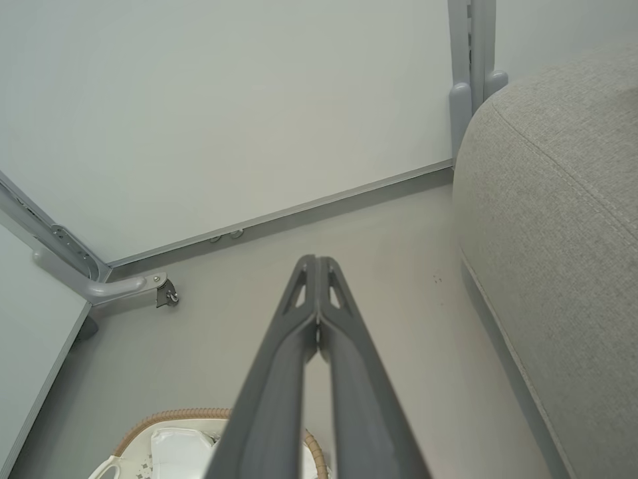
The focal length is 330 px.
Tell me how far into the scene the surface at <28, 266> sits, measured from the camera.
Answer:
64.7 centimeters
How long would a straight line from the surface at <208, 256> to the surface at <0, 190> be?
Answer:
47.4 centimeters
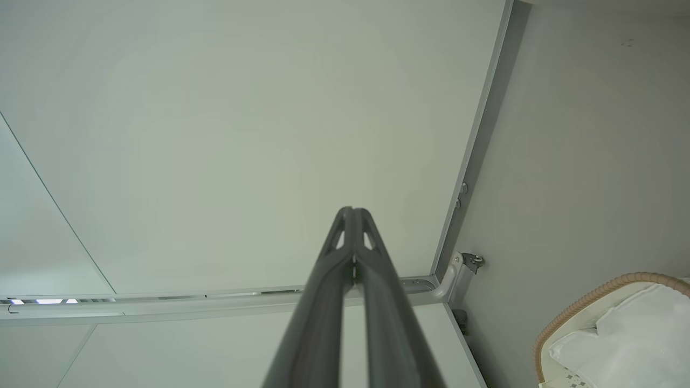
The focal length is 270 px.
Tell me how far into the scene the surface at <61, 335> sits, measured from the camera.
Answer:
73.7 centimeters
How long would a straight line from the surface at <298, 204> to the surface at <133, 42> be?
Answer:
52.5 centimeters
